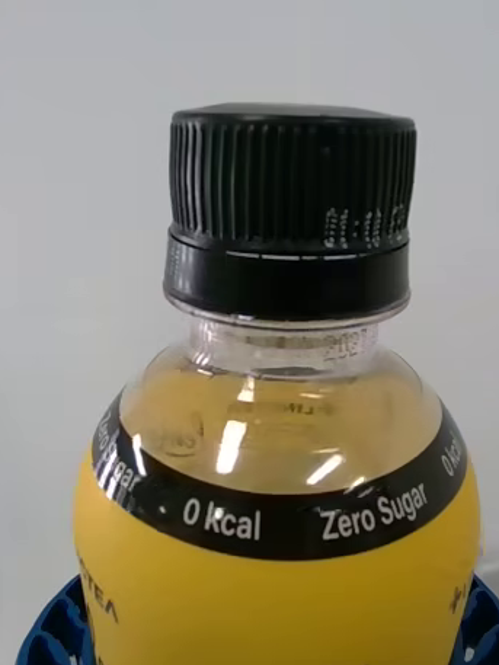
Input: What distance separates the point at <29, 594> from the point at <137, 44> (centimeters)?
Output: Approx. 59.7 cm.
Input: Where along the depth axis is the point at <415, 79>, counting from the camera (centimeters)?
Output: Approx. 33.0 cm.
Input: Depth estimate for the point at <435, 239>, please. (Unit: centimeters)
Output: Approx. 33.7 cm.
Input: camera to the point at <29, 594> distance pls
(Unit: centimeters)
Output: Approx. 66.0 cm.
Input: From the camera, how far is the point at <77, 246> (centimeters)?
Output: Approx. 48.3 cm.
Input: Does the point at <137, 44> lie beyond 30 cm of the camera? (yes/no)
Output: Yes.
